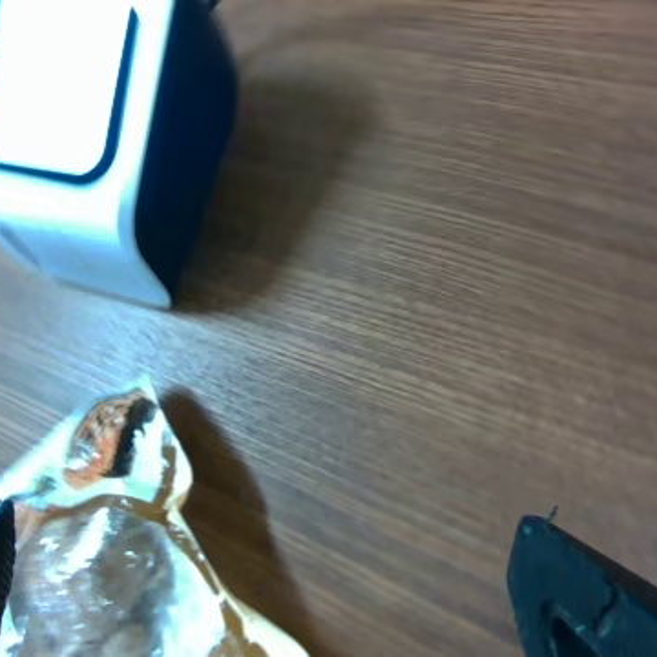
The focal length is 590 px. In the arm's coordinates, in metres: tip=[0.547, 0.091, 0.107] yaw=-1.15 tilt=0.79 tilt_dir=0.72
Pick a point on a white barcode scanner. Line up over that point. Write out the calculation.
White barcode scanner: pixel (103, 92)
Spot straight below the gripper: (358, 531)
Gap right in the image: about -0.067 m
Gap up in the image: about 0.137 m
Image right, in the arm's axes = (cos(yaw), sin(yaw)) = (cos(-1.15), sin(-1.15)) = (0.408, -0.913)
Image up, in the arm's axes = (-sin(yaw), cos(yaw)) = (0.913, 0.408)
Move = gap right * image right + gap up * image up = -0.067 * (0.408, -0.913) + 0.137 * (0.913, 0.408) = (0.098, 0.117) m
Goal = tip + move = (0.547, 0.091) + (0.098, 0.117) = (0.645, 0.208) m
Length of the move = sqrt(0.098^2 + 0.117^2) = 0.153 m
Lined up already (within 0.02 m)? 0.153 >= 0.02, so no
